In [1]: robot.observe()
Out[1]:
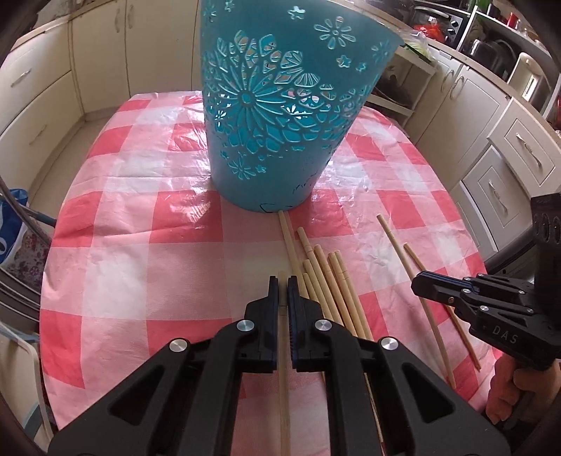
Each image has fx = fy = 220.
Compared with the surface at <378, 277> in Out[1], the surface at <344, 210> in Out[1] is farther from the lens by 3.4 cm.
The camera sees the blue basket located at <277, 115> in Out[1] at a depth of 10.1 cm.
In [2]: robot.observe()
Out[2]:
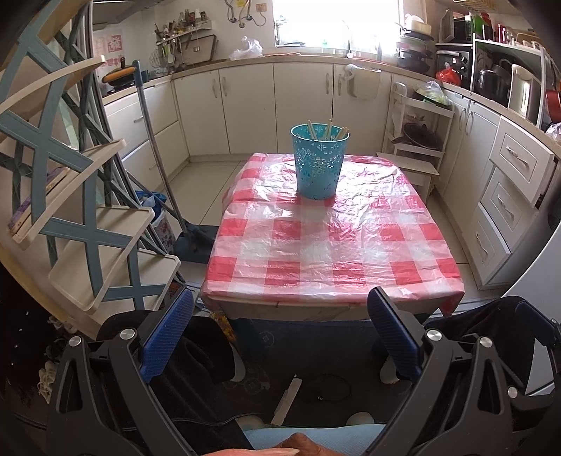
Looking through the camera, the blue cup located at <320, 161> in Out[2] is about 44.2 cm away.
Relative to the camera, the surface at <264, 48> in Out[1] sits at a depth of 7.0 cm.
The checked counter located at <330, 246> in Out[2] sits 41.0 cm from the camera.
